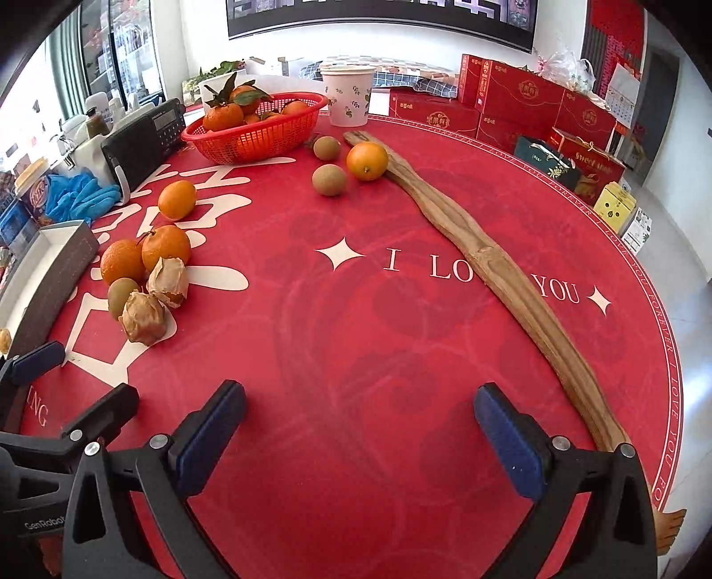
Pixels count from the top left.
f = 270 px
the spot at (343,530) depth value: 8.0 cm
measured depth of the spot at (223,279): 15.2 cm
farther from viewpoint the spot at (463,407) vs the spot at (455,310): the spot at (455,310)
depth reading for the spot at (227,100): 22.0 cm
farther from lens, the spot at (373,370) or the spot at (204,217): the spot at (204,217)
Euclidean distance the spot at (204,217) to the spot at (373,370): 18.2 cm
